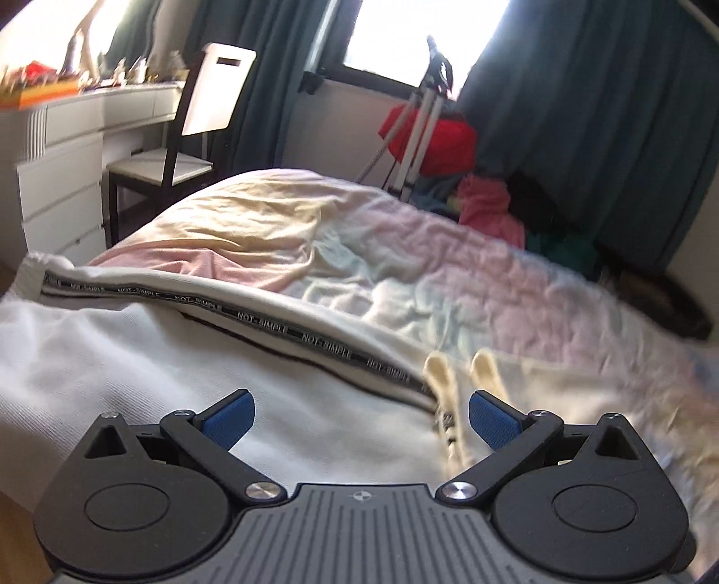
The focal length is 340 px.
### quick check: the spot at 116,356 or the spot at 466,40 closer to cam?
the spot at 116,356

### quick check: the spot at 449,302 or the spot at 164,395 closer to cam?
the spot at 164,395

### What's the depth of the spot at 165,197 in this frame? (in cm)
109.2 cm

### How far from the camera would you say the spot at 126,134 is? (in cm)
120.1 cm

